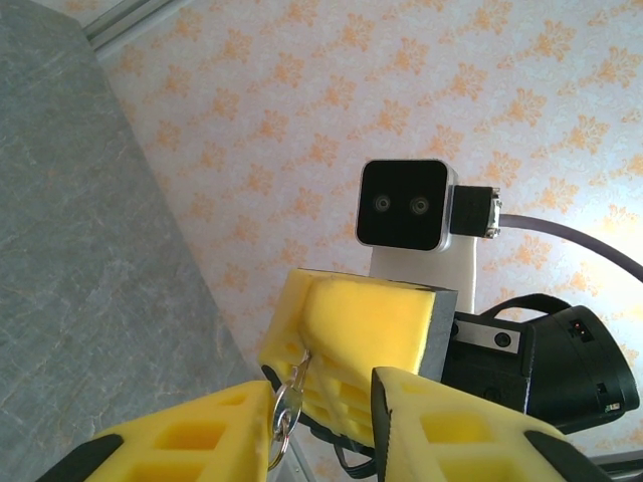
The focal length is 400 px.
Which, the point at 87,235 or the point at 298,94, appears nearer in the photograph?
the point at 87,235

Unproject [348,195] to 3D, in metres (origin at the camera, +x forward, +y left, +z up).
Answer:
(0.663, -0.053, 0.078)

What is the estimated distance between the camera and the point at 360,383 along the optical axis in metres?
0.103

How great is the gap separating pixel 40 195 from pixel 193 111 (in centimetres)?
31.0

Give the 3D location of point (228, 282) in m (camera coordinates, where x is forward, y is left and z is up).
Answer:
(0.741, 0.165, -0.076)

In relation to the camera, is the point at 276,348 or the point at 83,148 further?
the point at 83,148

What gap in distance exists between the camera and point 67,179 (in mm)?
501

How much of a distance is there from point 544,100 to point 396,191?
52.2 centimetres

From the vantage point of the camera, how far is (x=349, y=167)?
0.654 meters

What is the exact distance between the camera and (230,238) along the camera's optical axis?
0.724 m

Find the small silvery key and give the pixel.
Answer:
(288,400)

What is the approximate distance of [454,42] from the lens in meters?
0.586

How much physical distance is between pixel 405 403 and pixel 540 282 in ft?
2.137

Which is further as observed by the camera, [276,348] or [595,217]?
[595,217]

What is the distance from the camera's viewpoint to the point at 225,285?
2.441ft

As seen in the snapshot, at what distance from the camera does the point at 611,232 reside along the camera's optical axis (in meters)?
0.587

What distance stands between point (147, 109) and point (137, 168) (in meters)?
0.134

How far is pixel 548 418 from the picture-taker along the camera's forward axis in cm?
20.2
